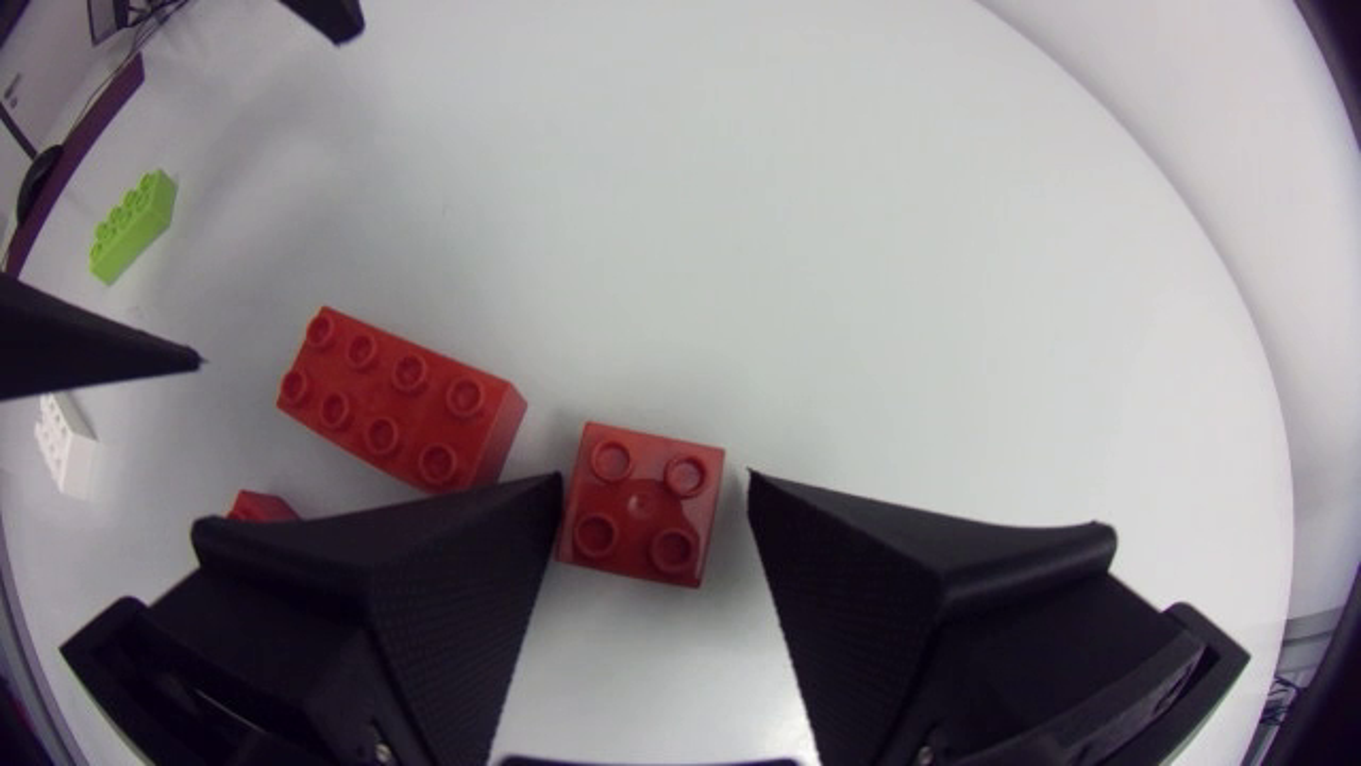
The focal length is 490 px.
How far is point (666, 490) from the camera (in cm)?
10.2
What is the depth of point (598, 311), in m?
0.133
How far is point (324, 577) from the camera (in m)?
0.045
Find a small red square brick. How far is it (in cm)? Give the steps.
Pixel: (643, 501)
Edges: (569, 491), (713, 520)
Size in pixels = sqrt((713 - 569)^2 + (520 - 491)^2) = 147 px
True size: about 3.3 cm
Distance from the camera = focal length * true size / size in pixels = 490 * 3.3 / 147 = 11.0 cm
